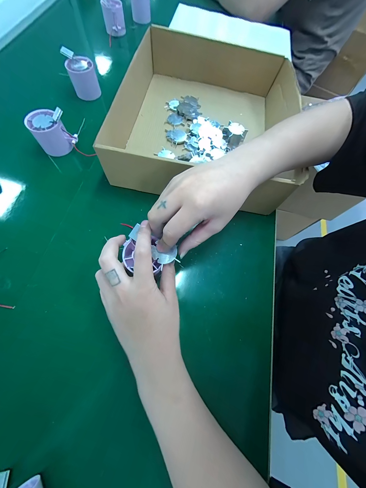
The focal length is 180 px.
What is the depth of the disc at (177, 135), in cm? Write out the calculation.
Edge pixels: (165, 136), (187, 136)
Real span ≈ 4.3 cm
Span in the image = 187 - 165 = 22 px
Distance from the camera = focal length × real span / span in the image = 180 × 4.3 / 22 = 35.2 cm
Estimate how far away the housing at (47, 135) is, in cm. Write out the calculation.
Edge pixels: (37, 109), (67, 154)
Real span ≈ 9.8 cm
Span in the image = √((67 - 37)² + (154 - 109)²) = 54 px
Distance from the camera = focal length × real span / span in the image = 180 × 9.8 / 54 = 32.7 cm
